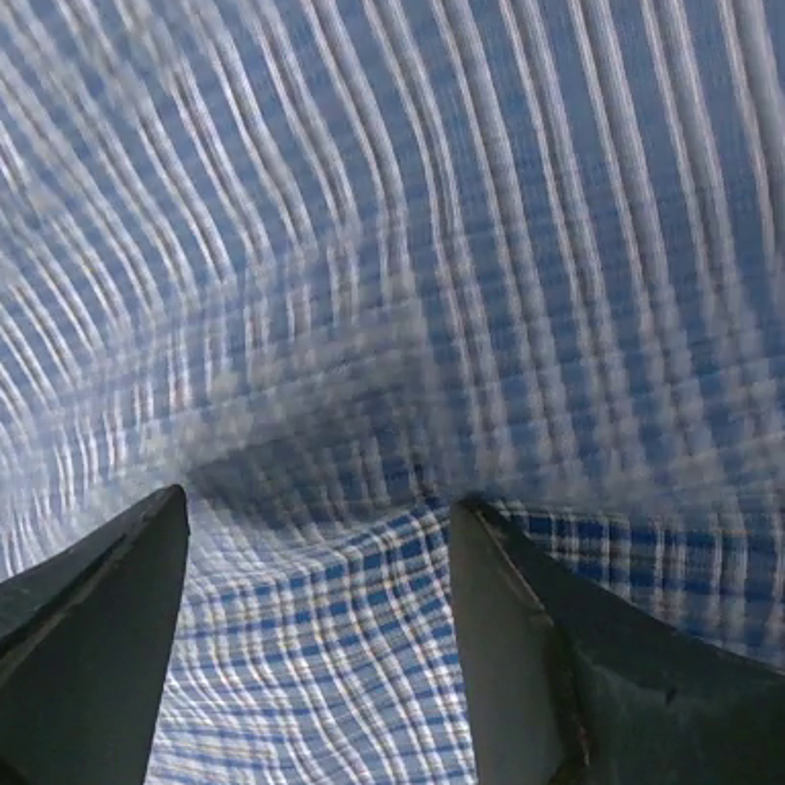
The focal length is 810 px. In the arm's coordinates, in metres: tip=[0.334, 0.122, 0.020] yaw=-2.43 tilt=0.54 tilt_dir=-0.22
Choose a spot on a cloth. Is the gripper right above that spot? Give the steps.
Cloth: at (338, 229)
Going straight down, the gripper lands at: (332, 486)
Offset right in the image ~ 0.002 m
Offset up in the image ~ 0.050 m
Image right, in the arm's axes = (cos(yaw), sin(yaw)) = (cos(-2.43), sin(-2.43)) = (-0.757, -0.653)
Image up, in the arm's axes = (-sin(yaw), cos(yaw)) = (0.653, -0.757)
Move = offset right * image right + offset up * image up = 0.002 * (-0.757, -0.653) + 0.050 * (0.653, -0.757) = (0.031, -0.039) m
New position = tip + move = (0.334, 0.122) + (0.031, -0.039) = (0.365, 0.083) m
Length of the move = sqrt(0.031**2 + (-0.039)**2) = 0.050 m
Lined up (within 0.02 m)? 0.050 >= 0.02, so no
